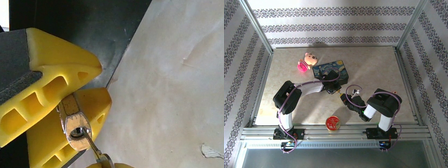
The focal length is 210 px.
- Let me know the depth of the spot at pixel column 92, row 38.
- Estimated at 6 inches.
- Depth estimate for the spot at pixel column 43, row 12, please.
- Depth: 5 inches.
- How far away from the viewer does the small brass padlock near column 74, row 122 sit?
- I'd estimate 4 inches.
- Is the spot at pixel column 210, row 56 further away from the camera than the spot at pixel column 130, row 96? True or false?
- False.
